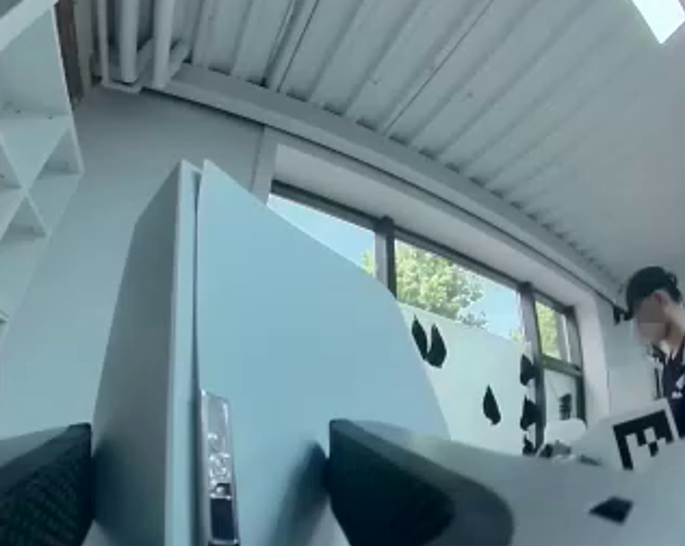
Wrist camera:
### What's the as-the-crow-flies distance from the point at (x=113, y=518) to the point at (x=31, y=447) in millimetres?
27 millimeters.

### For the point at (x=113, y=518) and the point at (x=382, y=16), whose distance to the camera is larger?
The point at (x=382, y=16).

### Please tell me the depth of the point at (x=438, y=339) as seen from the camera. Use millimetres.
2395 millimeters.

